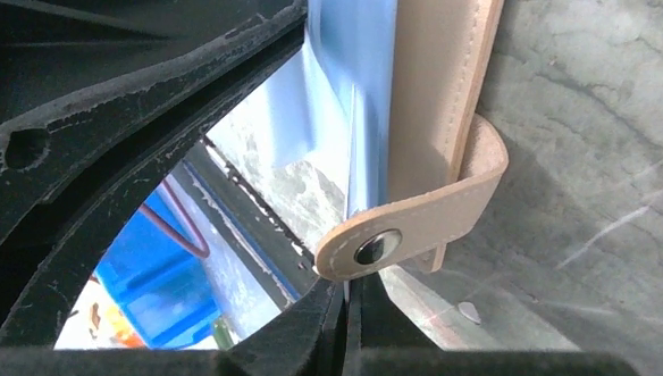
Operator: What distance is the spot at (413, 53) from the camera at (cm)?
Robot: approx. 11.4 cm
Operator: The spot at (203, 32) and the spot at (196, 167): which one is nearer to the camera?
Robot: the spot at (203, 32)
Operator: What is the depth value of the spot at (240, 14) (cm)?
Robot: approx. 12.9 cm
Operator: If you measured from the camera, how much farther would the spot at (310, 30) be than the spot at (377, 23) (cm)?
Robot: approx. 3.1 cm
